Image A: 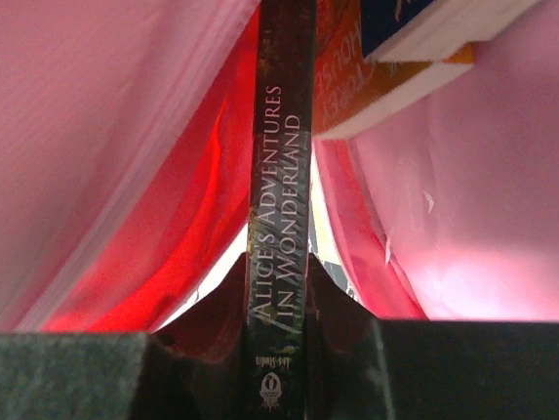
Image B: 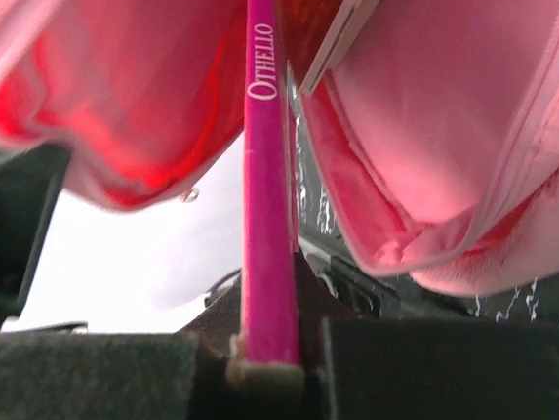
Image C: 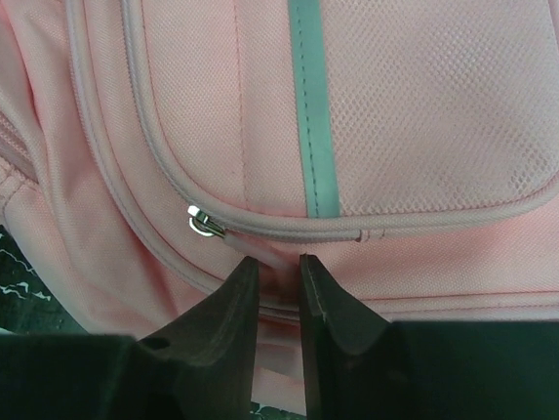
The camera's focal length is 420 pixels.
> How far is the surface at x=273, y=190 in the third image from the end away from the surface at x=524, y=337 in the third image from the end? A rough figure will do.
approx. 3 inches
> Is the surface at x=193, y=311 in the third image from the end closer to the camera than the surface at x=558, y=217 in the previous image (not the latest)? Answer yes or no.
yes
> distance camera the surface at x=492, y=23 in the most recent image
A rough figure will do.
approx. 5 inches
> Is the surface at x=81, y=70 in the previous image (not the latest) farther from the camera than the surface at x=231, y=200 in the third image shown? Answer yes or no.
yes
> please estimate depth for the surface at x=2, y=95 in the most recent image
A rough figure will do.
approx. 5 inches
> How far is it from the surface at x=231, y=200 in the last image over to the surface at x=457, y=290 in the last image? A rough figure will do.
approx. 3 inches
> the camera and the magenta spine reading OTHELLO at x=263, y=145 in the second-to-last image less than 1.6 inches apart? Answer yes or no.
no
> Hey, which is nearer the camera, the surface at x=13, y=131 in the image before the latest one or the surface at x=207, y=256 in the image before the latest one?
the surface at x=13, y=131 in the image before the latest one
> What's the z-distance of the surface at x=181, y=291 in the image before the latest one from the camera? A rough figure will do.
approx. 31 inches
